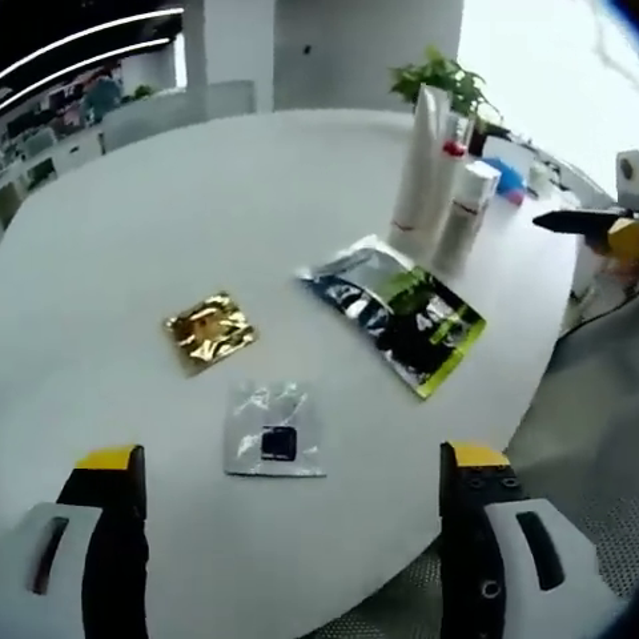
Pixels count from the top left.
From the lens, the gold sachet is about 22.4 cm away.
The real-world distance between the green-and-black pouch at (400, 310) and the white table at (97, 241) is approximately 39.0 cm.
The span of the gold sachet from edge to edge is 6.0 cm.
